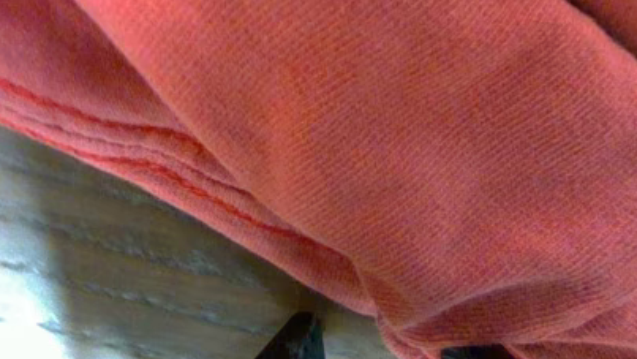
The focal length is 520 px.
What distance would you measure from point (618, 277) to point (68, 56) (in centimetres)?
8.2

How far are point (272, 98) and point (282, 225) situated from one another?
2.8 cm

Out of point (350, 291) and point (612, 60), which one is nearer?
point (612, 60)

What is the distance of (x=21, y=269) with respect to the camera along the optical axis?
0.287 ft

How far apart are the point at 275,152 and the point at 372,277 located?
0.079ft

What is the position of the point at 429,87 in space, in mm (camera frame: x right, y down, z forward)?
(14, -11, 62)

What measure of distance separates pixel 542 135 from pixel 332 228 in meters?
0.03

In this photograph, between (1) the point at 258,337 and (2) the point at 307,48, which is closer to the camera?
(2) the point at 307,48

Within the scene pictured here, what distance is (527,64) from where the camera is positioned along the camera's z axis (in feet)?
0.20

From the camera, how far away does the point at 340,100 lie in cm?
6.3

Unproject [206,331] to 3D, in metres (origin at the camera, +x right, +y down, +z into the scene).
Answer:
(-0.019, 0.027, 0.095)

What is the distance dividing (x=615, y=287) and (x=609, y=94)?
0.092 ft

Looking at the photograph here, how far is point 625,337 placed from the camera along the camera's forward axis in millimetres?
76

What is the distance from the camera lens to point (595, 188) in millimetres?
66

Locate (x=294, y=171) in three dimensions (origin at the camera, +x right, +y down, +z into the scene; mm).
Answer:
(-3, -1, 67)

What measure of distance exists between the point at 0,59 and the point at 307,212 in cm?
4.6

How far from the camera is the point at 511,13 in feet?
0.20

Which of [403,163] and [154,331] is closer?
[403,163]

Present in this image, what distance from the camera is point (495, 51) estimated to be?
2.38 inches

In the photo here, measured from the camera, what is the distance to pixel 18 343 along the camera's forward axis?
0.296ft

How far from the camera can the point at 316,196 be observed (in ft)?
0.22
